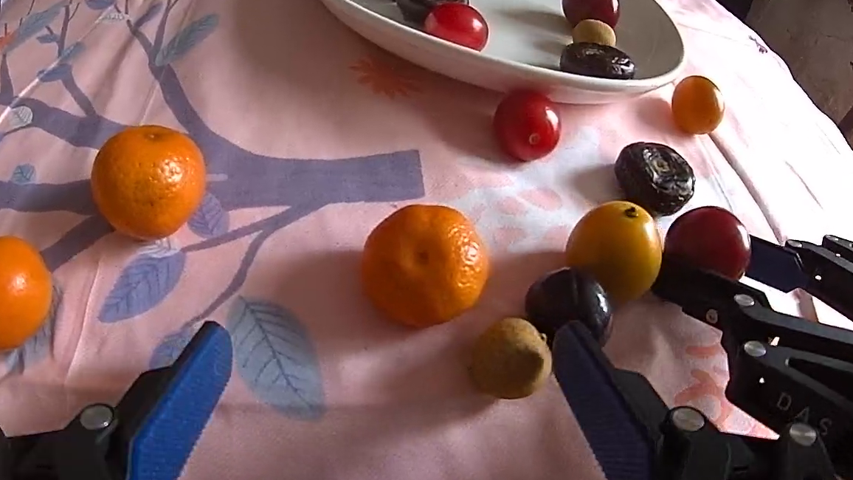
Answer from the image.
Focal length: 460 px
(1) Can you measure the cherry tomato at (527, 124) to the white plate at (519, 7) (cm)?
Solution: ~14.6 centimeters.
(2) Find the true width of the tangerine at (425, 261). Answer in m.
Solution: ~0.038 meters.
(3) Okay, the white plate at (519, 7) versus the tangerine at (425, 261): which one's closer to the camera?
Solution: The tangerine.
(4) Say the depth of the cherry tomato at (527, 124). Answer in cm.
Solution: ~18.2 centimeters.
